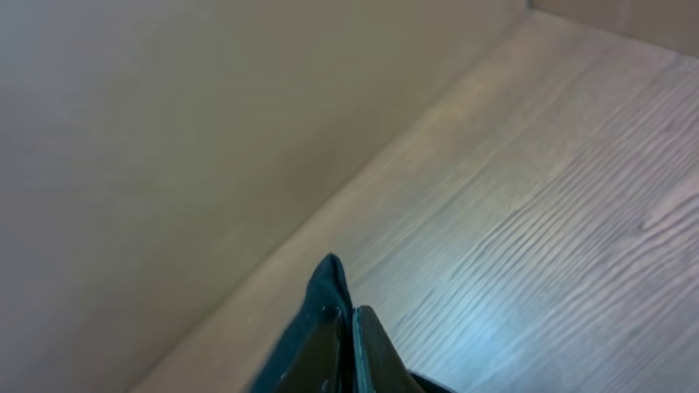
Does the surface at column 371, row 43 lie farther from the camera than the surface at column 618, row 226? yes
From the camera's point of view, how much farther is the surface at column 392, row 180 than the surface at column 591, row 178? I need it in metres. Estimated 0.141 meters.
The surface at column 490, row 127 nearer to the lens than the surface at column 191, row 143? no
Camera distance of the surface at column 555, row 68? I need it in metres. That's 0.573 meters.
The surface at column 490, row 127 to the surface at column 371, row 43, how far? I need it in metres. About 0.236 meters apart.
